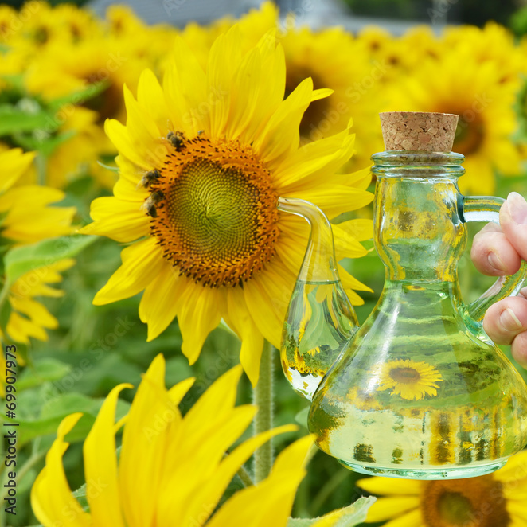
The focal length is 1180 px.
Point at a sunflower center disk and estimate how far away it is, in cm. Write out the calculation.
Location: (215, 212)
Endpoints: (199, 136), (232, 286)
Size in pixels = √((232 - 199)² + (286 - 136)²) = 154 px
True size ≈ 7.5 cm
Depth = focal length · true size / size in pixels = 1180 · 7.5 / 154 = 57.5 cm
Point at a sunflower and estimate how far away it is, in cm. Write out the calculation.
Location: (221, 197)
Endpoints: (196, 359), (237, 25)
Size in pixels = √((237 - 196)² + (359 - 25)²) = 337 px
True size ≈ 16.5 cm
Depth = focal length · true size / size in pixels = 1180 · 16.5 / 337 = 57.8 cm
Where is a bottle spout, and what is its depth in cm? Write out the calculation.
Location: (314, 306)
Endpoints: (310, 398), (316, 207)
Size in pixels = √((316 - 310)² + (398 - 207)²) = 191 px
True size ≈ 7.8 cm
Depth = focal length · true size / size in pixels = 1180 · 7.8 / 191 = 48.2 cm
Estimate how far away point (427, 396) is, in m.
0.44
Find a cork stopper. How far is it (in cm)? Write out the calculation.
Location: (418, 130)
Endpoints: (382, 128), (454, 133)
Size in pixels = √((454 - 382)² + (133 - 128)²) = 72 px
True size ≈ 2.8 cm
Depth = focal length · true size / size in pixels = 1180 · 2.8 / 72 = 45.9 cm
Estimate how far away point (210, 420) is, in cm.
43.1
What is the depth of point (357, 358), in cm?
46.4
